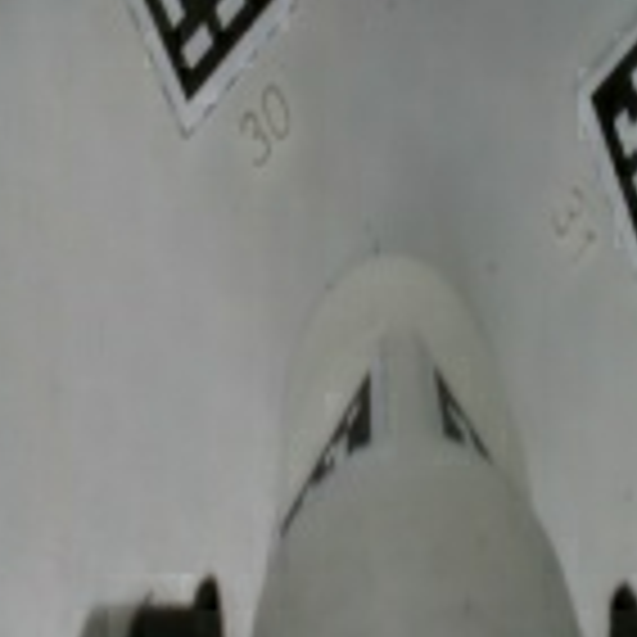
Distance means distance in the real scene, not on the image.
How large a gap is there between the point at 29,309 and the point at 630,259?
116mm

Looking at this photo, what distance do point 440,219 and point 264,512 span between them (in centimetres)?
4.9

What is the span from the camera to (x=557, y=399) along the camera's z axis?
142 mm

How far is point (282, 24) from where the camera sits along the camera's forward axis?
13.1cm

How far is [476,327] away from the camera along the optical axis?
139 millimetres

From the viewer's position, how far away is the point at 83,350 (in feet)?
0.46

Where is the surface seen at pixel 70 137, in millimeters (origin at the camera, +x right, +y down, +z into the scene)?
(-46, -19, 135)

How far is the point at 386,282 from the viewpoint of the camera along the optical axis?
0.436ft

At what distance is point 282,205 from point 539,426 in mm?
58

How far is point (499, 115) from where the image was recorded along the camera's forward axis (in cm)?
13.3

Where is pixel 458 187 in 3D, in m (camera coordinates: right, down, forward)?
(0.027, -0.014, 0.135)

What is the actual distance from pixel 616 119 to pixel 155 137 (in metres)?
0.09

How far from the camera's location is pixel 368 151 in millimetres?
134

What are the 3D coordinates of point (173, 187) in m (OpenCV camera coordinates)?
(-0.027, -0.014, 0.136)

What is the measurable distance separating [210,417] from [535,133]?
71 mm

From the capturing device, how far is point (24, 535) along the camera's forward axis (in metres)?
0.15

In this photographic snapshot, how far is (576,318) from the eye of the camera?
0.14 metres
